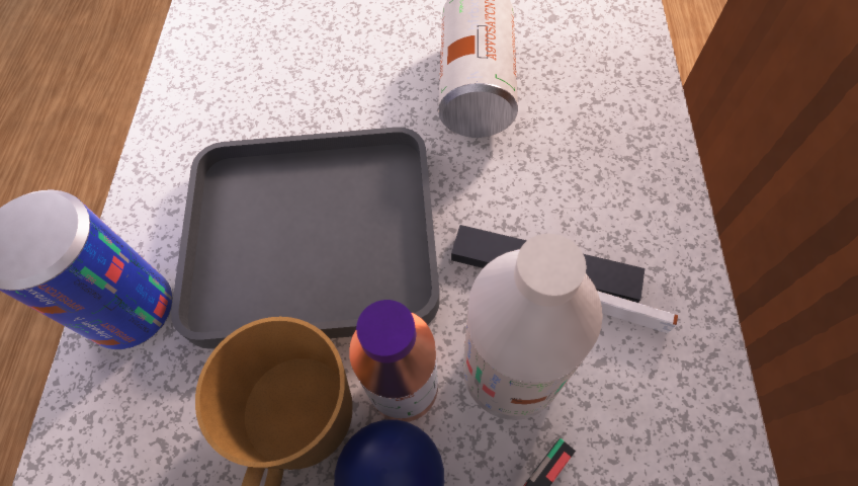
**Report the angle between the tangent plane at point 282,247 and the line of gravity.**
90 deg

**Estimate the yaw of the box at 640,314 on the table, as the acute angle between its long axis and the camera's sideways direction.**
20 deg

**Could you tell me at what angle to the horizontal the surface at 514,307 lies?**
59 deg

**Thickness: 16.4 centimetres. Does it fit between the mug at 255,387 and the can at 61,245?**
no

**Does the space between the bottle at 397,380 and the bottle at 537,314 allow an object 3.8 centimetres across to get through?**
no

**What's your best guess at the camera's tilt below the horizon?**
63 deg

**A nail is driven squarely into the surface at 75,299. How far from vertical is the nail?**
90 deg

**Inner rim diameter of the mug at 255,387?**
8.3 centimetres

